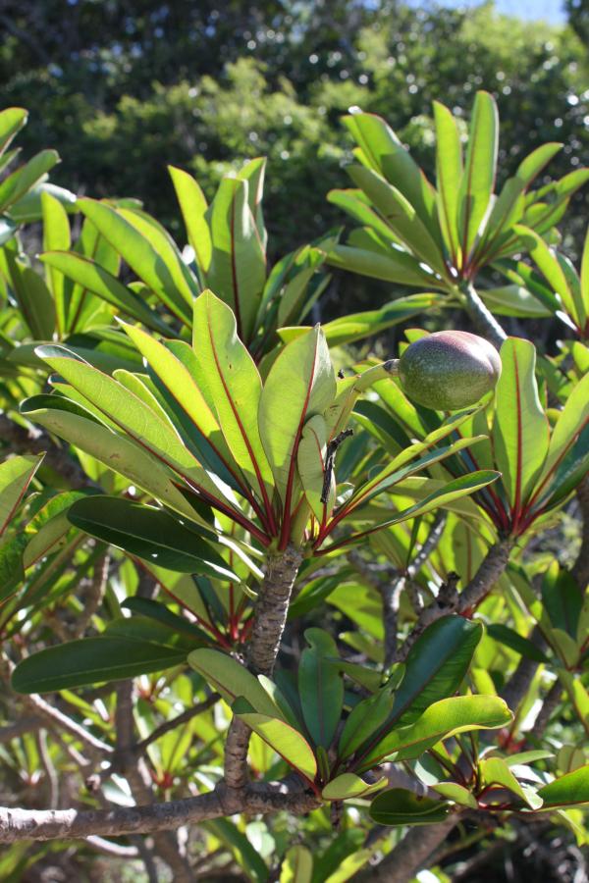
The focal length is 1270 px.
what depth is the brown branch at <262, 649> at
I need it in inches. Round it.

The brown branch at <262, 649> sits about 31 in away.

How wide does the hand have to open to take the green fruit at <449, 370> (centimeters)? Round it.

That'd be about 4 cm.

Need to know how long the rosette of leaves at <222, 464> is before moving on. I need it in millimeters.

close to 277 mm

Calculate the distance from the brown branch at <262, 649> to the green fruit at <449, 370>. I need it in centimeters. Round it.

approx 21 cm

